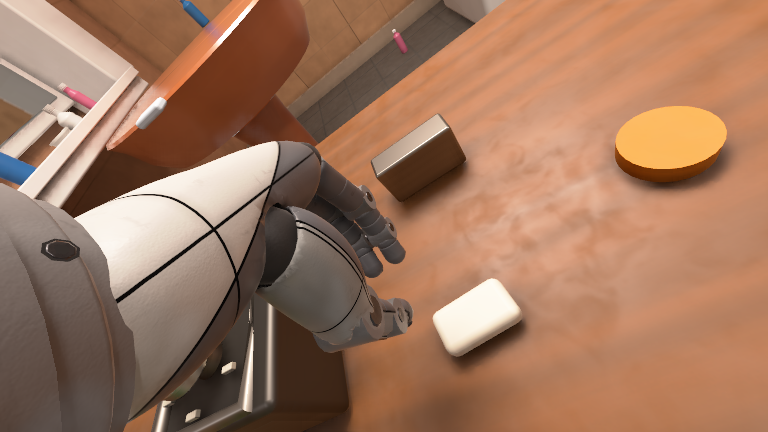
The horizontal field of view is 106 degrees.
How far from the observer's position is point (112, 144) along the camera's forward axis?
104.8cm

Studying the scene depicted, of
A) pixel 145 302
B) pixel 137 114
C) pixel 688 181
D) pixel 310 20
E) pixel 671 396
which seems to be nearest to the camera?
pixel 145 302

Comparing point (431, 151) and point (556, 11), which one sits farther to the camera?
point (556, 11)

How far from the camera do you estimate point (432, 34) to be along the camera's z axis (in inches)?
85.43

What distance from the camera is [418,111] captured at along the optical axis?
1.489ft

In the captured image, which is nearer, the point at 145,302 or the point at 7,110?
the point at 145,302

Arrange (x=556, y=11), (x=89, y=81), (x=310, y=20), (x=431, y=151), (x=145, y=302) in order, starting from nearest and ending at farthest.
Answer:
(x=145, y=302) → (x=431, y=151) → (x=556, y=11) → (x=89, y=81) → (x=310, y=20)

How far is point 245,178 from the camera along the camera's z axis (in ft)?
0.269

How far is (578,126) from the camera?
0.297m

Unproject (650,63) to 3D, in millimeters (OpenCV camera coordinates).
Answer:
(266, -152, 289)

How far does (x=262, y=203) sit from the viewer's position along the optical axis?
0.267 feet

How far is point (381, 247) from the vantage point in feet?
0.625

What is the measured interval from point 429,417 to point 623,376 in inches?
5.68

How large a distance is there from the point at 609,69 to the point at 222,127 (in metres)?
1.113

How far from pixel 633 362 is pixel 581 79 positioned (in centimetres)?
28.7

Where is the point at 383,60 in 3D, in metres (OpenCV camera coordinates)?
(-0.004, -1.284, 2.391)

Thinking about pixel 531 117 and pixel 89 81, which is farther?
pixel 89 81

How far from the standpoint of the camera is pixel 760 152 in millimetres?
211

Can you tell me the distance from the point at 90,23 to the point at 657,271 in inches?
120.47

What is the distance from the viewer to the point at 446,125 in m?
0.315

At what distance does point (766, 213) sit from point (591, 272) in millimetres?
109

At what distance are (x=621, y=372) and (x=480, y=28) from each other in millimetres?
498

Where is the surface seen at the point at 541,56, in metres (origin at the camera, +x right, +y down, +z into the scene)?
(0.202, -0.205, 0.372)
